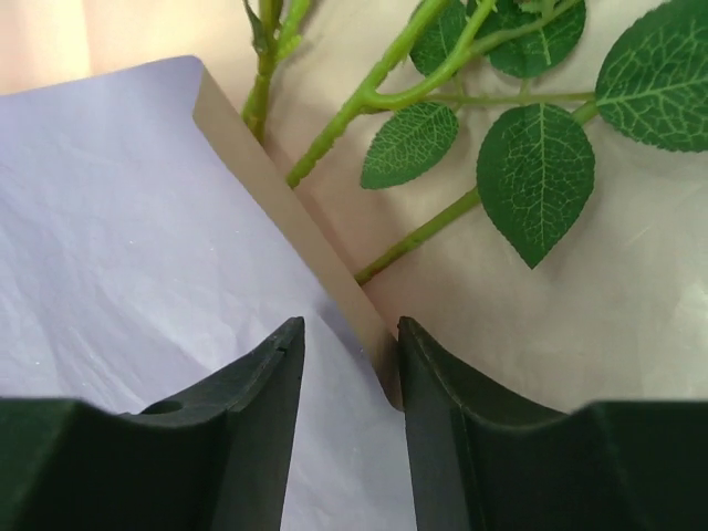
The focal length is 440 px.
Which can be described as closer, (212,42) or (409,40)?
(409,40)

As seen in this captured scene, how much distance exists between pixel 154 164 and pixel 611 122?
0.598 ft

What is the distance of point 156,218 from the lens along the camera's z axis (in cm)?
20.5

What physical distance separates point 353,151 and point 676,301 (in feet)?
0.359

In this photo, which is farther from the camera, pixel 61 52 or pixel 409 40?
pixel 61 52

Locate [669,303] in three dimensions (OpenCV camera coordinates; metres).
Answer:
(0.087, 0.009, 0.119)

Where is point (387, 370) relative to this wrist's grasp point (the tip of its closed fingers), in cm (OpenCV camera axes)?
(1.3, 1.6, 0.2)

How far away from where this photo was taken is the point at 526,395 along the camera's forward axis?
0.142 metres

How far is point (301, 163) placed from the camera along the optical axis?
155mm

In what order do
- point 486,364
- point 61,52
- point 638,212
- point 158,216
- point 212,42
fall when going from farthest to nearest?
point 61,52
point 158,216
point 212,42
point 486,364
point 638,212

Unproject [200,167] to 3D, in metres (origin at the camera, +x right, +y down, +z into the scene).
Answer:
(-0.067, -0.045, 0.190)

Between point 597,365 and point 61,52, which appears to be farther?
point 61,52

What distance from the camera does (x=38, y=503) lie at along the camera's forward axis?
0.031 m

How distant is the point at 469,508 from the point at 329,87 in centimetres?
14.0

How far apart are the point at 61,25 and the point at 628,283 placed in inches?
11.20

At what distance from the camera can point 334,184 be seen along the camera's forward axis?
0.532ft

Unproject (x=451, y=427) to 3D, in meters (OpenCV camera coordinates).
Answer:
(0.015, 0.024, 0.066)

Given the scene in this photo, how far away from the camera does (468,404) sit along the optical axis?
0.076 metres

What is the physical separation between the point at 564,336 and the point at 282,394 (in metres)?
0.088

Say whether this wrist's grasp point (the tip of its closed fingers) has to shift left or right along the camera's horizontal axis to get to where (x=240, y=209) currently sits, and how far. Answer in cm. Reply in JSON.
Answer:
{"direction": "left", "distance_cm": 4.7}

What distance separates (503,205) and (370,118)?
59mm

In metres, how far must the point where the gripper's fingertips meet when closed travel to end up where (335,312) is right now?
0.021

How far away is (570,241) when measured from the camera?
12.8cm

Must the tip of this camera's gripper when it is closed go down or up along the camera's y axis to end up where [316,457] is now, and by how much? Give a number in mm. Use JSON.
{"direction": "down", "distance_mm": 61}

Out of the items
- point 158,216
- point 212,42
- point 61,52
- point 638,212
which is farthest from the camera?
point 61,52

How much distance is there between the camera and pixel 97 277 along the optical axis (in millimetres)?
231

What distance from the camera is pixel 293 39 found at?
15.2 centimetres
